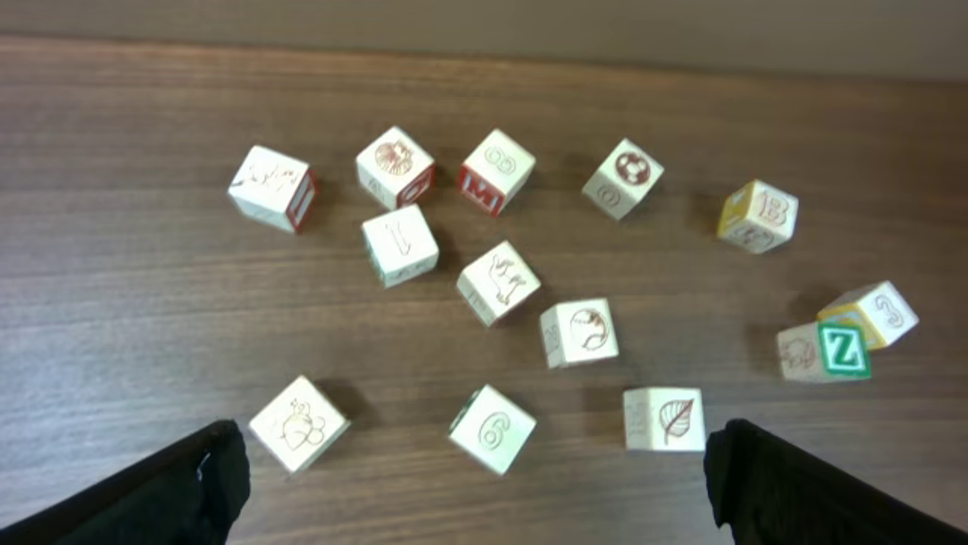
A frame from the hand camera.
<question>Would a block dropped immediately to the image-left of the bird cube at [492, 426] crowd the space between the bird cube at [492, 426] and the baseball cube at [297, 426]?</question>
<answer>yes</answer>
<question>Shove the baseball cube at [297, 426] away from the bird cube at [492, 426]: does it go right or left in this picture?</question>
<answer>left</answer>
